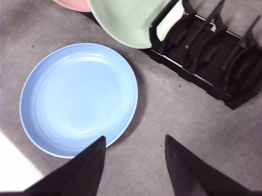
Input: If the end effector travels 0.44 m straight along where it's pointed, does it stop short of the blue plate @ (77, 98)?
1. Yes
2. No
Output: 2
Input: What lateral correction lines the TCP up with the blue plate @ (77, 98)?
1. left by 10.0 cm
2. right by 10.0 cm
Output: 1
